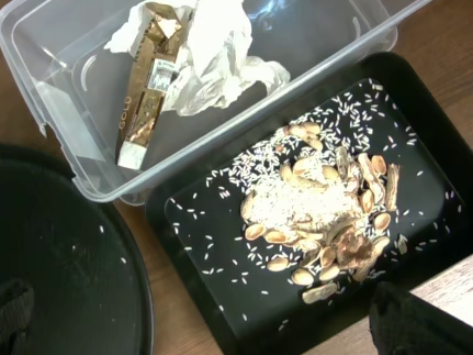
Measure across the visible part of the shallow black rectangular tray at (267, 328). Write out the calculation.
Actual size ≈ 27.3 cm
Opposite edges: (189, 289), (457, 132)
Size in pixels = √((457 - 189)² + (289 - 132)²) = 311 px
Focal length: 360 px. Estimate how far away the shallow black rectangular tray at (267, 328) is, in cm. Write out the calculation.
Depth = focal length × actual size / size in pixels = 360 × 27.3 / 311 = 31.6 cm
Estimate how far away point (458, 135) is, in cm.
29.8
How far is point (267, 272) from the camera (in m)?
0.341
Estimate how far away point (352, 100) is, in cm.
35.0
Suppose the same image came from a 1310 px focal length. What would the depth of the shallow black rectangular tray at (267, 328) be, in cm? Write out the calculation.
Depth = focal length × actual size / size in pixels = 1310 × 27.3 / 311 = 115.0 cm
